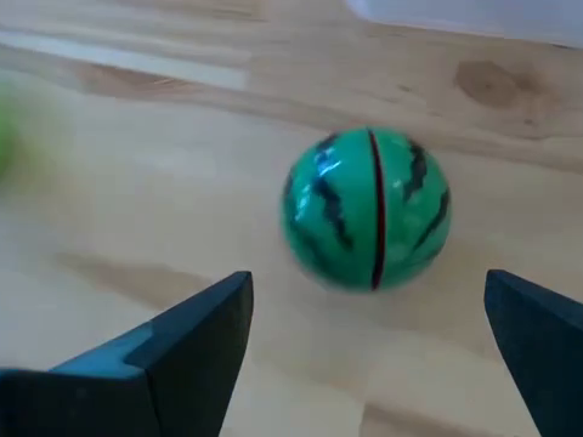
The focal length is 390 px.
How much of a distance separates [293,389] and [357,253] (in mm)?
101

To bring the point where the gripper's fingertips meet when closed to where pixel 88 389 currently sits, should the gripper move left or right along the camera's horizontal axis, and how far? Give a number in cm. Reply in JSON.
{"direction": "left", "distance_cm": 4.6}

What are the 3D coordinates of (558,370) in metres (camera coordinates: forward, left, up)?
(0.071, -0.052, -0.030)

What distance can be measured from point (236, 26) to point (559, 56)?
0.461ft

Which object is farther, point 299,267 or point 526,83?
point 299,267

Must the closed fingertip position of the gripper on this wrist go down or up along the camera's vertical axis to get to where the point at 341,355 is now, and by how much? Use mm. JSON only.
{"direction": "down", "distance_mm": 48}

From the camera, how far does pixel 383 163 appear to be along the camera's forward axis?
132 mm

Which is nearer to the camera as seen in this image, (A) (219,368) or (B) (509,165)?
(A) (219,368)

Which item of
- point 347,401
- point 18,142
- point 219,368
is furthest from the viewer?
point 18,142

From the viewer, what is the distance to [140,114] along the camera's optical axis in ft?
0.67

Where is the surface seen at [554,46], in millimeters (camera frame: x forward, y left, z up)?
(149, -107, 70)

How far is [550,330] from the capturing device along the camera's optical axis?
0.238 feet

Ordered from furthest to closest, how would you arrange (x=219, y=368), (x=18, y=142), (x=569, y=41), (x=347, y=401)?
(x=18, y=142) > (x=347, y=401) > (x=569, y=41) > (x=219, y=368)

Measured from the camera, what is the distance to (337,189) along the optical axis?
13.2 centimetres

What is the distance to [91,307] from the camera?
8.95 inches

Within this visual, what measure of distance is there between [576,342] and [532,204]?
11.0 centimetres

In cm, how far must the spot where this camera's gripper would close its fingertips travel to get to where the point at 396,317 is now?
8.2

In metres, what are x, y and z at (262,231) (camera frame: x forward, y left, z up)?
(0.194, 0.013, -0.006)

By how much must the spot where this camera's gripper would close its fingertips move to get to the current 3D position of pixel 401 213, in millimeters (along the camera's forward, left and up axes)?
(23, -15, 21)

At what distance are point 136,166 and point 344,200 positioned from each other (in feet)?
0.41

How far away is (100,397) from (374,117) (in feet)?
0.50

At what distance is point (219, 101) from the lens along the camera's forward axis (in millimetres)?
192

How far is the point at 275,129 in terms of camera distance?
0.609 ft

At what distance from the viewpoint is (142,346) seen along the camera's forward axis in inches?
2.66

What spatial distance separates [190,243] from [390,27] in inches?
5.47

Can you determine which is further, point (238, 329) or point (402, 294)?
point (402, 294)

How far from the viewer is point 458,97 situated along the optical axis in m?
0.16
